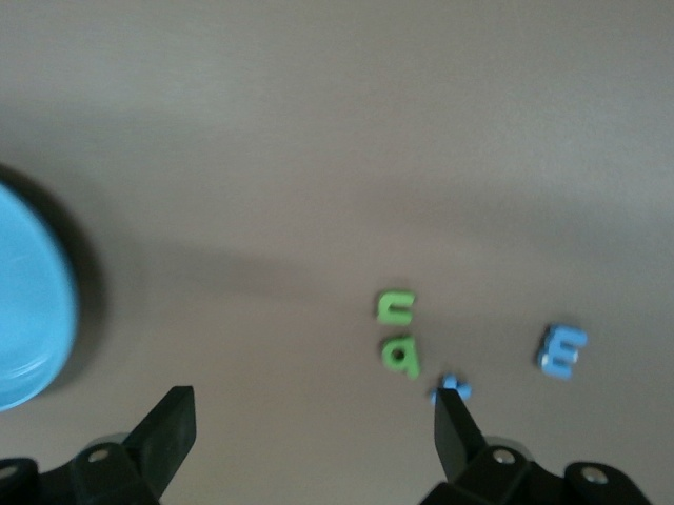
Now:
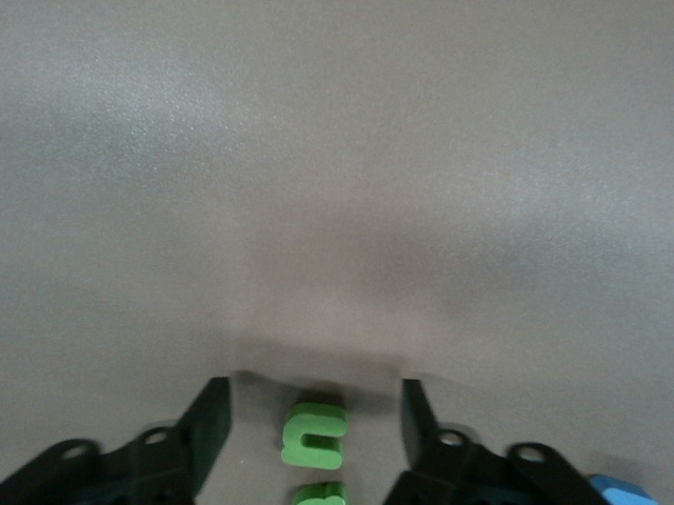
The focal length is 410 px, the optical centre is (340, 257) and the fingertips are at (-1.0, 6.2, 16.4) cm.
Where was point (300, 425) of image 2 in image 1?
[388, 300]
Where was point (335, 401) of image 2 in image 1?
[406, 288]
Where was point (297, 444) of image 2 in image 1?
[385, 312]
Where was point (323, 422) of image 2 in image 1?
[400, 298]
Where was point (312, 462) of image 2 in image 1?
[394, 322]
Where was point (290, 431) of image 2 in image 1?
[382, 304]
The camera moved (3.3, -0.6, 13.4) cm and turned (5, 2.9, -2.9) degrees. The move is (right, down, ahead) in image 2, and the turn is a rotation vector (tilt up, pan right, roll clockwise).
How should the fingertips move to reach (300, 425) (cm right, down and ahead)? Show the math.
In image 1: (388, 300)
Lens distortion: small
With the camera's turn undone = (388, 300) rotated by (-5, -2.9, 2.9) degrees = (364, 338)
Parallax in y = 338 - 425 = -87 px
Pixels from centre = 338 - 257 = 81 px
Depth = (focal length · move down - pixels from centre · move ahead) / parallax = (410 · (-0.6) - 81 · 13.4) / (-87) = (-246 - 1085.4) / (-87) = -1331.4 / (-87) = 15.3 cm
Right of the camera = (x - centre x) · depth / focal length = (300 - 340) · 15.3 / 410 = -1.5 cm
Down from the camera = (y - centre y) · depth / focal length = (425 - 257) · 15.3 / 410 = 6.3 cm
From the fingertips = (right, down, depth) - fingertips = (-1.5, 6.3, 15.3) - (-1.0, 6.2, 16.4) = (-0.5, 0.1, -1.1) cm
Is that point where the fingertips would close? yes
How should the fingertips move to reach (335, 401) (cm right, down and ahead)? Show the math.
In image 1: (406, 288)
Lens distortion: small
With the camera's turn undone = (406, 288) rotated by (-5, -2.9, 2.9) degrees = (383, 327)
Parallax in y = 327 - 401 = -74 px
Pixels from centre = 327 - 257 = 70 px
Depth = (focal length · move down - pixels from centre · move ahead) / parallax = (410 · (-0.6) - 70 · 13.4) / (-74) = (-246 - 938) / (-74) = -1184 / (-74) = 16.0 cm
Right of the camera = (x - centre x) · depth / focal length = (335 - 340) · 16.0 / 410 = -0.2 cm
Down from the camera = (y - centre y) · depth / focal length = (401 - 257) · 16.0 / 410 = 5.6 cm
From the fingertips = (right, down, depth) - fingertips = (-0.2, 5.6, 16.0) - (-1.0, 6.2, 16.4) = (0.8, -0.6, -0.4) cm
Is that point where the fingertips would close? yes
